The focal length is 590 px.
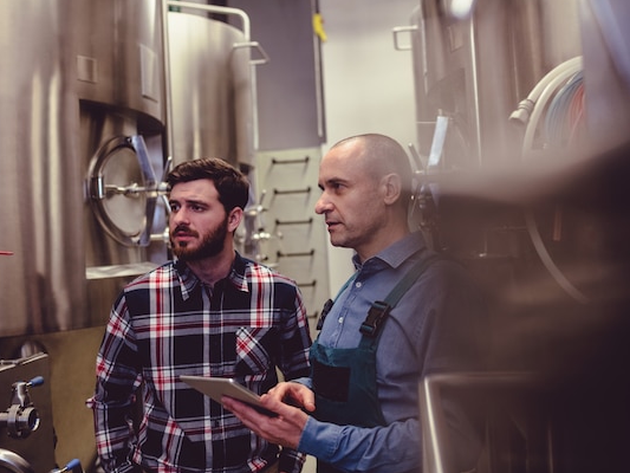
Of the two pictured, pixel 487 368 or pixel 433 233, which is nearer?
pixel 487 368

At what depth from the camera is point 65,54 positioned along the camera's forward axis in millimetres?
1759

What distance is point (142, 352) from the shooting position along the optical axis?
1423mm

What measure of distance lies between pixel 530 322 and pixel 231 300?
1143mm

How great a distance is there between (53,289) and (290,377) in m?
0.76

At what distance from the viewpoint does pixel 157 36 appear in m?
2.27

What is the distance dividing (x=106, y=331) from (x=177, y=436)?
31 cm

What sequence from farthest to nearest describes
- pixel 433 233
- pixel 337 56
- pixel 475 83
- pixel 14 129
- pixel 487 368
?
pixel 337 56
pixel 14 129
pixel 433 233
pixel 475 83
pixel 487 368

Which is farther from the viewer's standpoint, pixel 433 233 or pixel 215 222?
pixel 215 222

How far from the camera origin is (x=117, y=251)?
2.04 metres

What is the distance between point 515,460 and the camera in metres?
0.68

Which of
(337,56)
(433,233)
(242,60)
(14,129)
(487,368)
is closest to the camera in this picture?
(487,368)

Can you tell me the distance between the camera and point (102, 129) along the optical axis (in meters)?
1.96

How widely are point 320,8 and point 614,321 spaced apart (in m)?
2.61

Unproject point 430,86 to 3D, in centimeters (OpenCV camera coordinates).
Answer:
(23, -30, 117)

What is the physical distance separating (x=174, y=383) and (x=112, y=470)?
0.83ft

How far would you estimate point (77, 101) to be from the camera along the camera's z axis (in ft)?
5.93

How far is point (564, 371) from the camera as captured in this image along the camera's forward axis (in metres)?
0.28

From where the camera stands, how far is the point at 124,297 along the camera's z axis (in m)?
1.43

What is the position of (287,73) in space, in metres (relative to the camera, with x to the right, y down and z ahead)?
(-0.24, -1.42, 5.09)

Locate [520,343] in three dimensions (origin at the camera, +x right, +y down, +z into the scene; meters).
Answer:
(0.14, 0.07, 0.41)

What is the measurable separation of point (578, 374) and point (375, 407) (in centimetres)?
80
